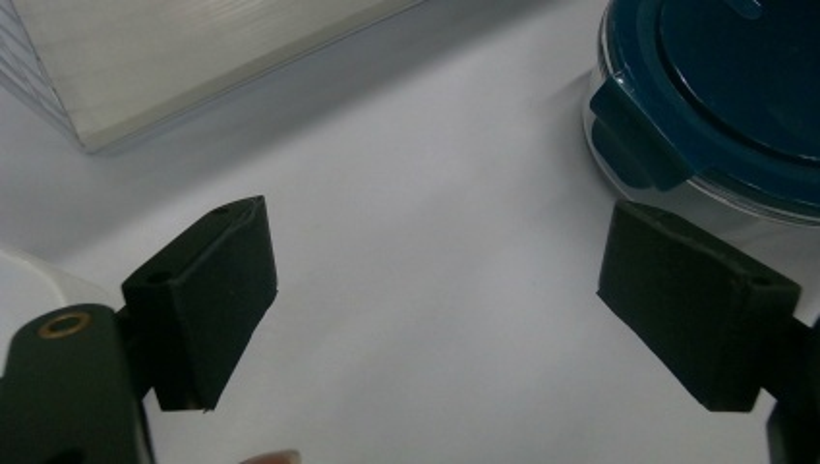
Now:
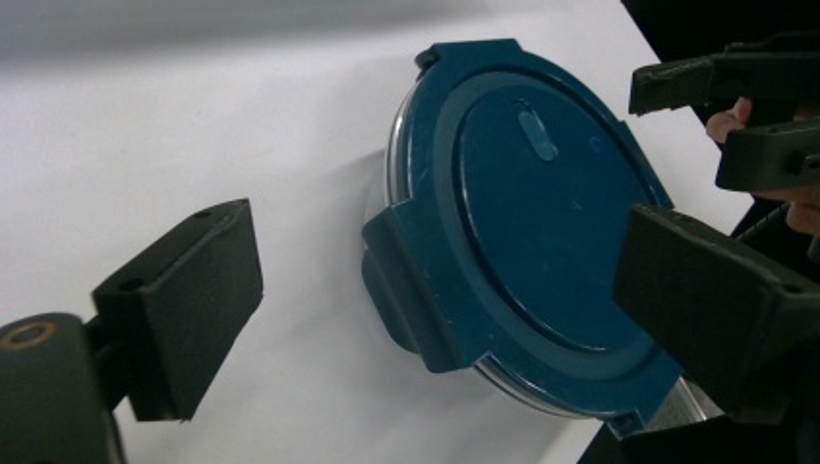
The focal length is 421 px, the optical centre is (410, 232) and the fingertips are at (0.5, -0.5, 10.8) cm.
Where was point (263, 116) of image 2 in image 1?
[482, 86]
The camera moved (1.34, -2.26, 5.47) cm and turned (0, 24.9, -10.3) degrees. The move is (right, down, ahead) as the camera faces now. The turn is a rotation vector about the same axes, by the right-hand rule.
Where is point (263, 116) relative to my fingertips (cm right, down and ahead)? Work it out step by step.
Same point in image 1: (482, 86)
Lens distortion: small
Corrected for the turn = (482, 86) rotated by (0, -24.9, 10.3) degrees = (322, 83)
Parallax in x = 322 - 263 = 59 px
Pixels from centre = 322 - 410 = -88 px
Depth = (focal length × move right - pixels from centre × move ahead) / parallax = (421 × 1.34 - (-88) × 5.47) / 59 = (564.14 - (-481.36)) / 59 = 1045.5 / 59 = 17.7 cm
Right of the camera = (x - centre x) × depth / focal length = (263 - 410) × 17.7 / 421 = -6.2 cm
Down from the camera = (y - centre y) × depth / focal length = (116 - 232) × 17.7 / 421 = -4.9 cm
Offset = (right, down, depth) - fingertips = (-6.2, -4.9, 17.7) - (0.5, -0.5, 10.8) = (-6.7, -4.4, 6.9) cm
If I closed now, would that point be between the fingertips? no
